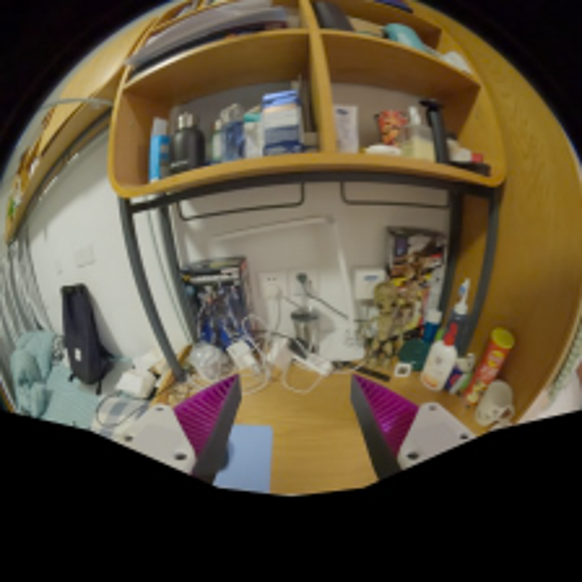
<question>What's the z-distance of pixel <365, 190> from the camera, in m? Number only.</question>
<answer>0.565</answer>
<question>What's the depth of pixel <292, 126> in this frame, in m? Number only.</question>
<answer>0.296</answer>
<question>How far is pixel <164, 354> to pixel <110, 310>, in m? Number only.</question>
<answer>0.524</answer>
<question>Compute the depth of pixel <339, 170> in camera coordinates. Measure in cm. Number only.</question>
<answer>43.3</answer>
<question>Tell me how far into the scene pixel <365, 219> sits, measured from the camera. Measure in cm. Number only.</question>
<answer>60.2</answer>
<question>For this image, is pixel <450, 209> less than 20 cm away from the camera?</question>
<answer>no</answer>
